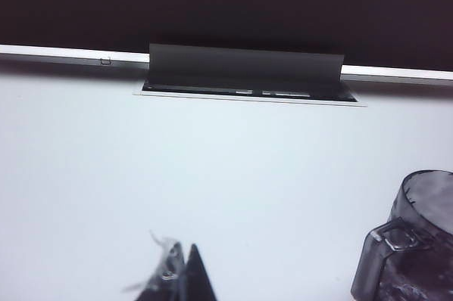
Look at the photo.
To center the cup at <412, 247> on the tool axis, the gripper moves 13 centimeters right and 9 centimeters down.
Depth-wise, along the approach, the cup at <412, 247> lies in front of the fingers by 8 centimeters.
